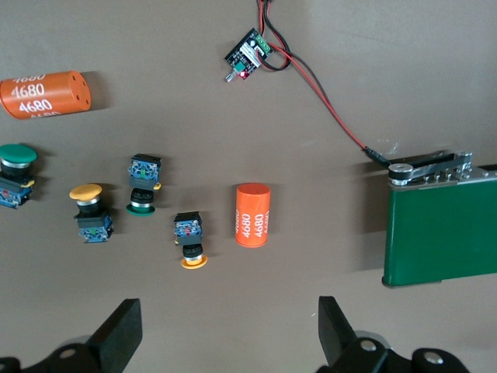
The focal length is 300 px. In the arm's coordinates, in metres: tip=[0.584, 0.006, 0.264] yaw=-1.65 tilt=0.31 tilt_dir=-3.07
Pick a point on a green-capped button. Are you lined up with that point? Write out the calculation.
Green-capped button: at (14, 153)
Going straight down, the gripper lands at: (233, 159)
Gap right in the image ≈ -0.273 m
Gap up in the image ≈ 0.026 m
Image right, in the arm's axes = (cos(yaw), sin(yaw)) = (cos(-1.65), sin(-1.65)) = (-0.079, -0.997)
Image up, in the arm's axes = (-sin(yaw), cos(yaw)) = (0.997, -0.079)
Move = gap right * image right + gap up * image up = -0.273 * (-0.079, -0.997) + 0.026 * (0.997, -0.079) = (0.047, 0.270) m
Target = tip + move = (0.584, 0.006) + (0.047, 0.270) = (0.631, 0.276) m
Length of the move = sqrt(0.047^2 + 0.270^2) = 0.274 m
Lined up (within 0.02 m)? 0.274 >= 0.02, so no
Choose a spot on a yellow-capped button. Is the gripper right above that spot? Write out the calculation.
Yellow-capped button: at (87, 192)
Going straight down, the gripper lands at: (233, 159)
Gap right in the image ≈ -0.194 m
Gap up in the image ≈ -0.028 m
Image right, in the arm's axes = (cos(yaw), sin(yaw)) = (cos(-1.65), sin(-1.65)) = (-0.079, -0.997)
Image up, in the arm's axes = (-sin(yaw), cos(yaw)) = (0.997, -0.079)
Move = gap right * image right + gap up * image up = -0.194 * (-0.079, -0.997) + (-0.028) * (0.997, -0.079) = (-0.013, 0.196) m
Target = tip + move = (0.584, 0.006) + (-0.013, 0.196) = (0.571, 0.202) m
Length of the move = sqrt((-0.013)^2 + 0.196^2) = 0.196 m
Lined up (within 0.02 m)? 0.196 >= 0.02, so no
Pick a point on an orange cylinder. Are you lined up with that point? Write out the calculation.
Orange cylinder: at (47, 95)
Going straight down, the gripper lands at: (233, 159)
Gap right in the image ≈ -0.203 m
Gap up in the image ≈ 0.095 m
Image right, in the arm's axes = (cos(yaw), sin(yaw)) = (cos(-1.65), sin(-1.65)) = (-0.079, -0.997)
Image up, in the arm's axes = (-sin(yaw), cos(yaw)) = (0.997, -0.079)
Move = gap right * image right + gap up * image up = -0.203 * (-0.079, -0.997) + 0.095 * (0.997, -0.079) = (0.111, 0.195) m
Target = tip + move = (0.584, 0.006) + (0.111, 0.195) = (0.695, 0.201) m
Length of the move = sqrt(0.111^2 + 0.195^2) = 0.224 m
Lined up (within 0.02 m)? 0.224 >= 0.02, so no
